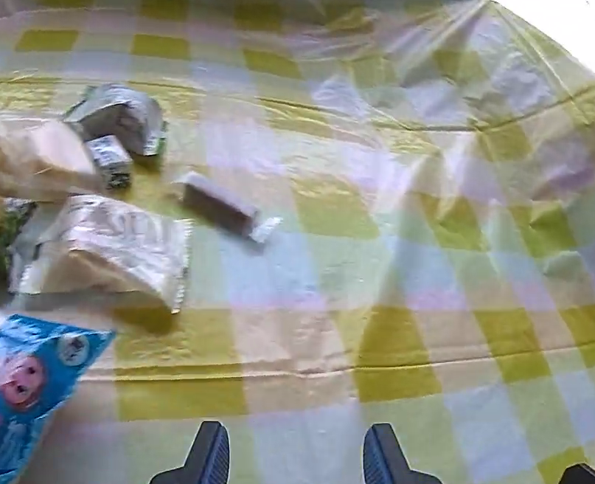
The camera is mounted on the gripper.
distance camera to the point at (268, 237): 265 mm
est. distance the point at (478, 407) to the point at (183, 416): 166 mm
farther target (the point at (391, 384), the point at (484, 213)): The point at (484, 213)
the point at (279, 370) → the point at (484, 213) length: 257 mm
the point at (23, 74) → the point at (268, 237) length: 249 mm
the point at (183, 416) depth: 175 mm
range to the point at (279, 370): 206 mm
